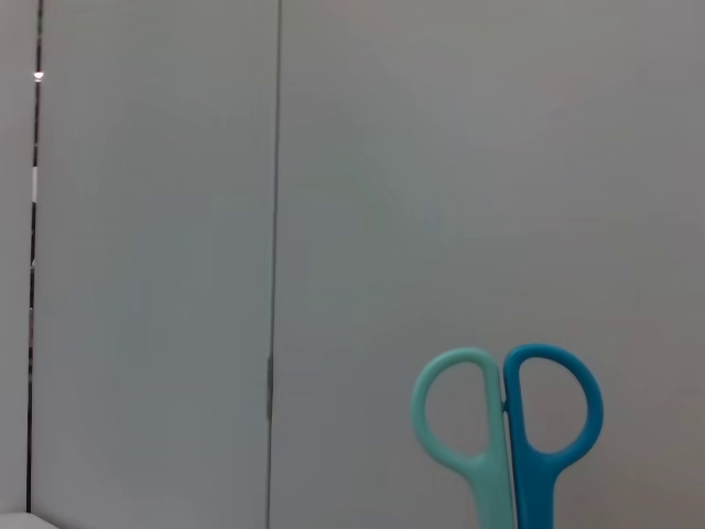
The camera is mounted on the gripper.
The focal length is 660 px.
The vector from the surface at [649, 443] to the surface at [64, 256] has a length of 591mm.
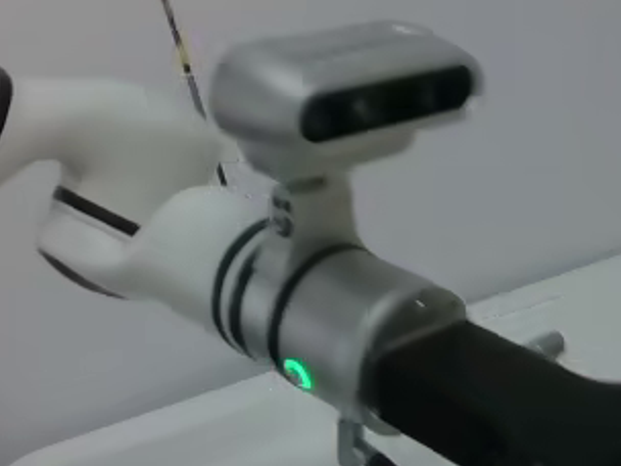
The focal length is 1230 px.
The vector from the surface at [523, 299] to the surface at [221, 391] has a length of 225mm.
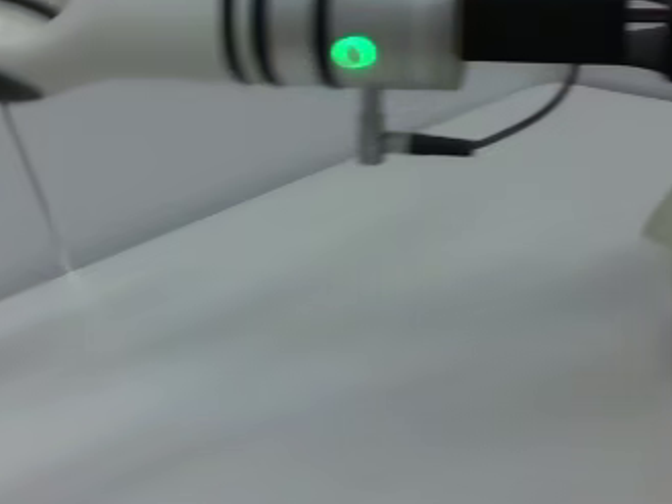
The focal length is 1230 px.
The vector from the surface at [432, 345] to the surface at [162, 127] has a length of 338mm.
